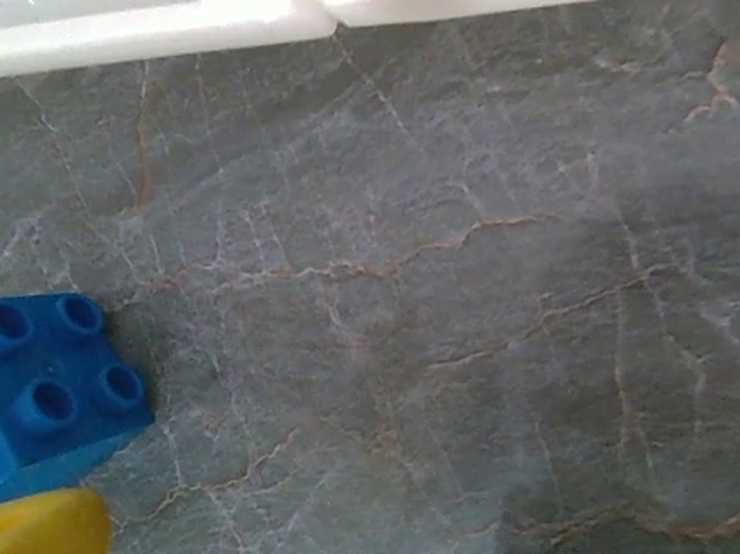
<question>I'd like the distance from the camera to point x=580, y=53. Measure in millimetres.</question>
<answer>111 mm</answer>
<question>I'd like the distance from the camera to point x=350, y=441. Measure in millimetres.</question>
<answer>129 mm</answer>
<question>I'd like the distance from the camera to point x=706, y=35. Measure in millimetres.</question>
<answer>103 mm</answer>
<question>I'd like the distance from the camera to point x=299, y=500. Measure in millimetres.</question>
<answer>134 mm</answer>
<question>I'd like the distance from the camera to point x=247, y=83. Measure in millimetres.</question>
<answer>135 mm</answer>
